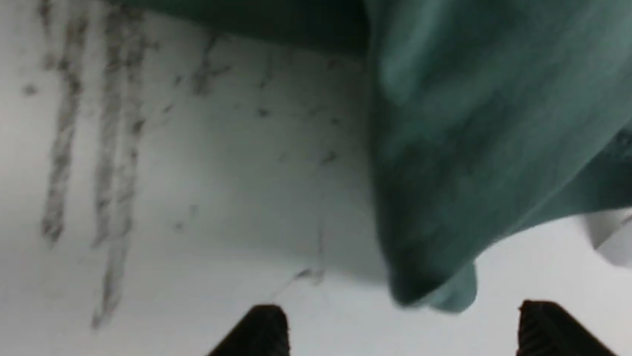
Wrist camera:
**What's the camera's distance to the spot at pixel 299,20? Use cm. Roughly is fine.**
approx. 15 cm

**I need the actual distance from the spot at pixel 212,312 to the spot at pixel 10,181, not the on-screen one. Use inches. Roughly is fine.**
approx. 2 in

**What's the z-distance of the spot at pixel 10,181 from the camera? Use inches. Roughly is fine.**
approx. 6 in

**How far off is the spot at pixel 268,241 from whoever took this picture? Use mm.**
approx. 167 mm

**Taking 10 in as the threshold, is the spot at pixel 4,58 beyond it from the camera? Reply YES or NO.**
NO

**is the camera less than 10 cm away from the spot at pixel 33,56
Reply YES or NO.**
NO

